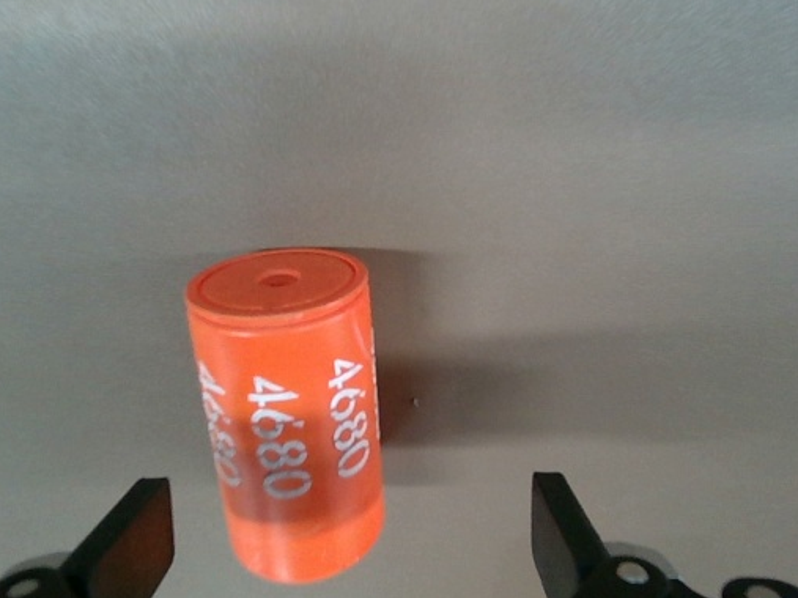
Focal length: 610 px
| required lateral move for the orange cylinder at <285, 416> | Left |
